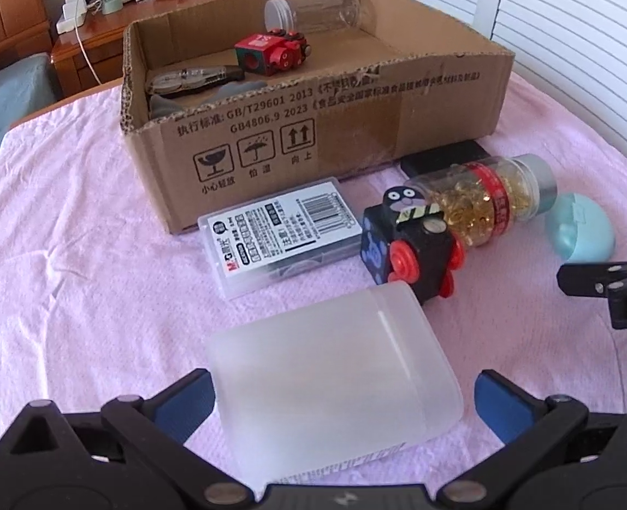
The camera's distance to point [553, 339] comes out to 18 cm.
In camera coordinates, the capsule bottle at pixel [492, 199] has a depth of 19 cm.
Relative to the camera, the red train at pixel [270, 54] is deeper than point [549, 437] by 25 cm.
Between the tape dispenser at pixel [191, 78] and the cardboard box at pixel [350, 128], the one that comes first in depth is the cardboard box.
Point [42, 371] is at a depth of 18 cm.
The z-distance from the camera to the wooden nightstand at pixel [98, 35] is 70 cm.
Comparing the teal case at pixel [579, 228] and point [151, 496], the more distant object is the teal case at pixel [579, 228].
The black toy train at pixel [407, 251] lies at roughly 16 cm from the camera.
